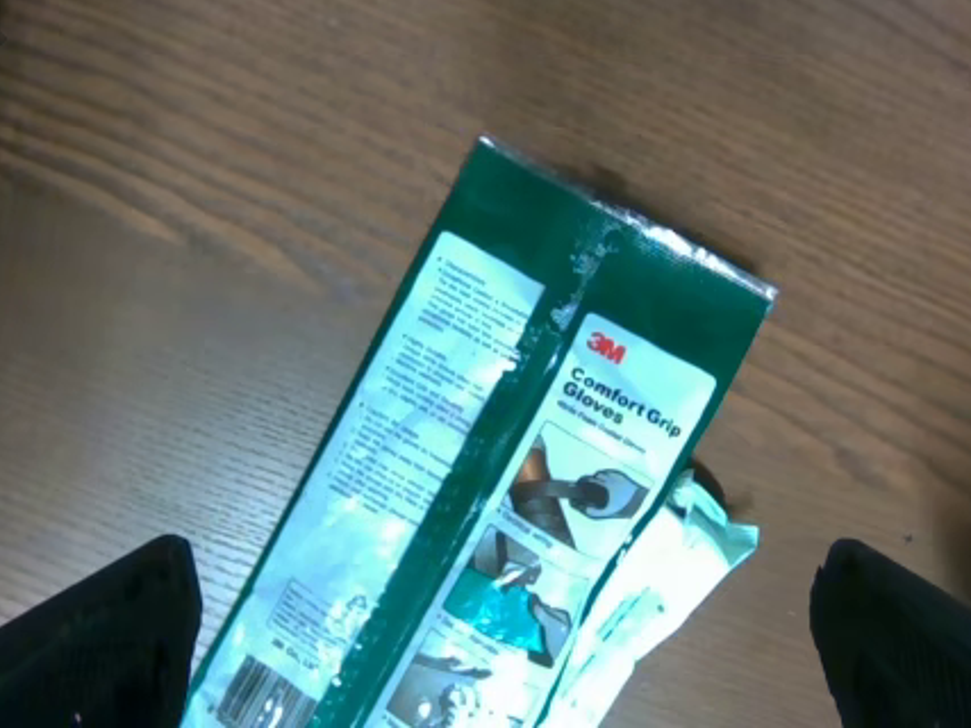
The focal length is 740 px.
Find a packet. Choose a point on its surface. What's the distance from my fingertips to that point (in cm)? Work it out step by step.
Where the fingertips would meet: at (493, 581), depth ~ 9.5 cm
Packet: at (569, 328), depth ~ 29.9 cm
Forward = object depth - fingertip depth = 29.9 - 9.5 = 20.4 cm
Right of the fingertips ~ 2.9 cm
Down from the fingertips ~ -3.0 cm
Distance = sqrt(forward**2 + right**2 + down**2) = sqrt(20.4**2 + 2.9**2 + (-3.0)**2) = 20.8 cm
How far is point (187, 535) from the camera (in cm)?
31.6
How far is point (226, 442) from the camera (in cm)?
31.5
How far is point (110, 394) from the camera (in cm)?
31.1
